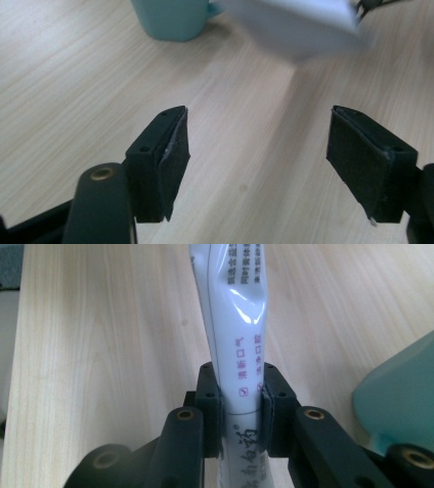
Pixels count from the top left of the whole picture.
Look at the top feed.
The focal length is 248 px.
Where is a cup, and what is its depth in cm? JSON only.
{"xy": [165, 1], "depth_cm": 21.4}
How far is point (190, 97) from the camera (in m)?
0.236
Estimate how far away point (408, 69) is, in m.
0.287
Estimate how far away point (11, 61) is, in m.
0.230
